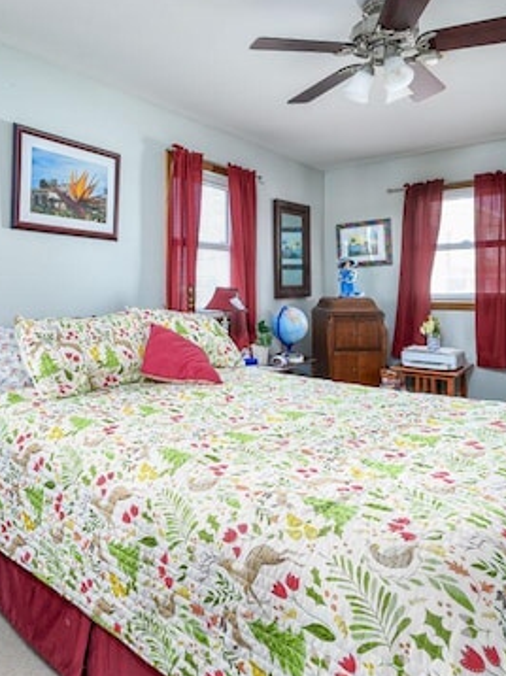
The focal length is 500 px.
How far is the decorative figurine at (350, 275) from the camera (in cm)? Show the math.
Edge pixels: (347, 258), (350, 297)
Real size ≈ 36.2 cm
Apparent size = √((350 - 347)² + (297 - 258)²) = 39 px
Depth = focal length × real size / apparent size = 500 × 36.2 / 39 = 464.1 cm
